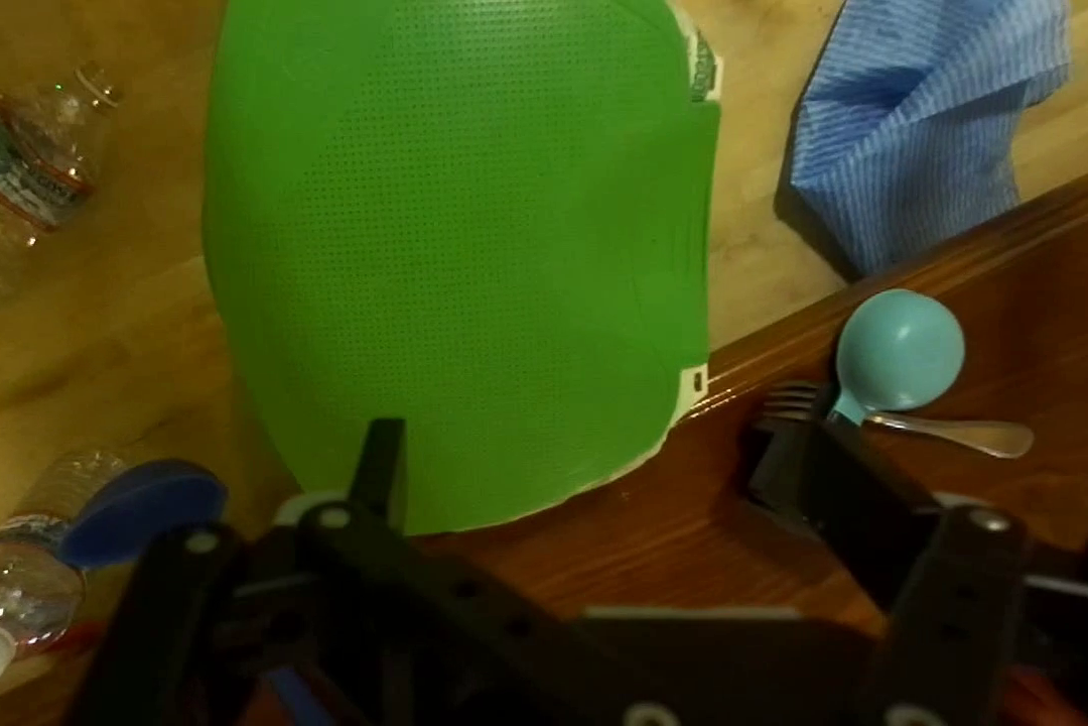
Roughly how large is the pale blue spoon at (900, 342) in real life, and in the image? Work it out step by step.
Actual span ≈ 6.9 cm
Endpoints: (897, 411), (904, 290)
Span in the image = √((904 - 897)² + (411 - 290)²) = 121 px
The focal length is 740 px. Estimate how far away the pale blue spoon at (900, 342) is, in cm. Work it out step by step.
Depth = focal length × actual span / span in the image = 740 × 6.9 / 121 = 42.2 cm
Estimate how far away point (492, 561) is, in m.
0.451
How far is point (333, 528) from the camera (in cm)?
11.2
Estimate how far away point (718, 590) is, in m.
0.481
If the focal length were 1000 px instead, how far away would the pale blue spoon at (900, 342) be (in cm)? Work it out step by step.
Depth = focal length × actual span / span in the image = 1000 × 6.9 / 121 = 57.0 cm
